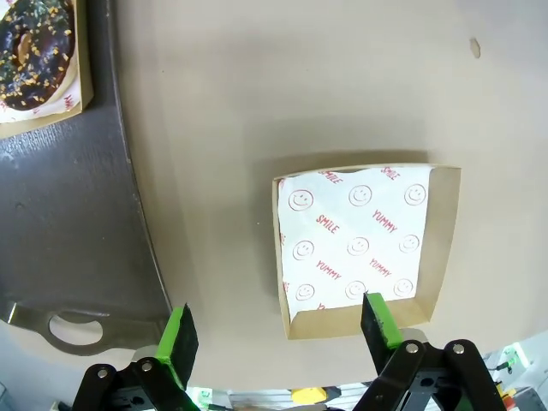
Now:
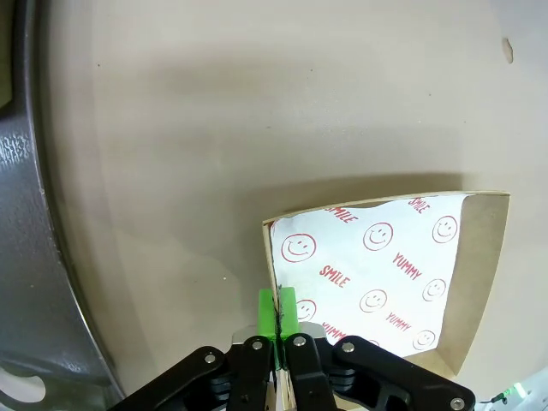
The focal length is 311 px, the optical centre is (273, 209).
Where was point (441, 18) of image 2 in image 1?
[412, 30]
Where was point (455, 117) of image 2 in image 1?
[424, 106]
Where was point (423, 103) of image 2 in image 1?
[398, 96]
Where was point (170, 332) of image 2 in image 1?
[214, 269]
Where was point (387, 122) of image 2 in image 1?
[370, 112]
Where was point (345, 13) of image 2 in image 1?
[337, 34]
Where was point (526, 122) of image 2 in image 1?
[492, 106]
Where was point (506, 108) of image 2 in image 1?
[472, 96]
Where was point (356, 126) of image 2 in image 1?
[347, 115]
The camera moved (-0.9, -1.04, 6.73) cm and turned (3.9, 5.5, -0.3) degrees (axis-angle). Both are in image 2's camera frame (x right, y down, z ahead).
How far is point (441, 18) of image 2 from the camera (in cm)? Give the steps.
Match in image 1: (412, 30)
Lens distortion: too large to triangulate
Estimated depth: about 12.5 cm
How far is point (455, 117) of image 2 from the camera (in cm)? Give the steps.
Match in image 1: (424, 106)
Lens distortion: too large to triangulate
Estimated depth: about 14.4 cm
